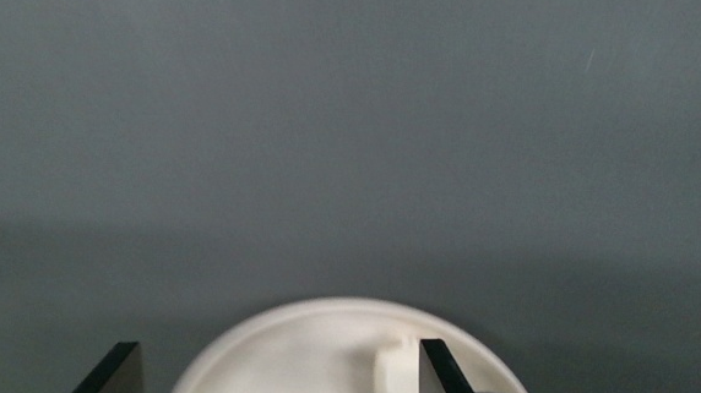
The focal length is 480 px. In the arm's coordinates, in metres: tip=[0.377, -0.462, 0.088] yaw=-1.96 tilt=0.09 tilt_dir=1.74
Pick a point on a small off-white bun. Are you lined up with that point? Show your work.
Small off-white bun: pixel (395, 389)
Going straight down, the gripper lands at: (308, 280)
Error right in the picture: about 0.048 m
Error up in the picture: about -0.060 m
Picture right, in the arm's axes = (cos(yaw), sin(yaw)) = (cos(-1.96), sin(-1.96)) = (-0.379, -0.925)
Picture up, in the arm's axes = (-sin(yaw), cos(yaw)) = (0.925, -0.379)
Move = error right * picture right + error up * picture up = 0.048 * (-0.379, -0.925) + (-0.060) * (0.925, -0.379) = (-0.074, -0.022) m
New position = tip + move = (0.377, -0.462) + (-0.074, -0.022) = (0.303, -0.484) m
Distance to move = sqrt((-0.074)^2 + (-0.022)^2) = 0.077 m
Lined up (within 0.02 m)? 0.077 >= 0.02, so no
